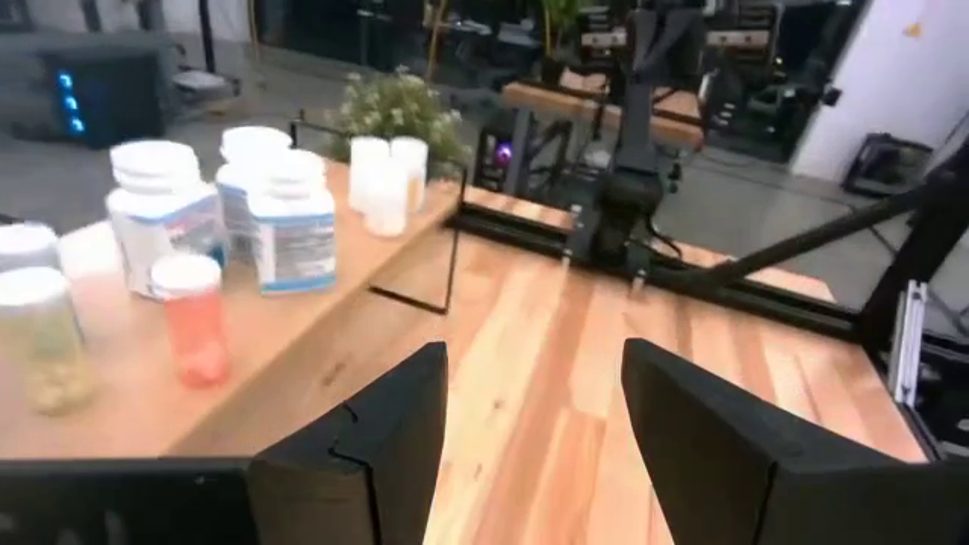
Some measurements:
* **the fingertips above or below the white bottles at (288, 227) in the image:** below
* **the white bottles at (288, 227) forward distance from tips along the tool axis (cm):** 18.7
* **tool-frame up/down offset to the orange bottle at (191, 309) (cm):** down 3.2
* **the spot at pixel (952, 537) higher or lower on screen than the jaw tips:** lower
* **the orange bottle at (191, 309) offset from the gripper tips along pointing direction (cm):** 10.2
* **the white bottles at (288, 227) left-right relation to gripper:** left
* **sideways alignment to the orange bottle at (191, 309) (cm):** left 14.3
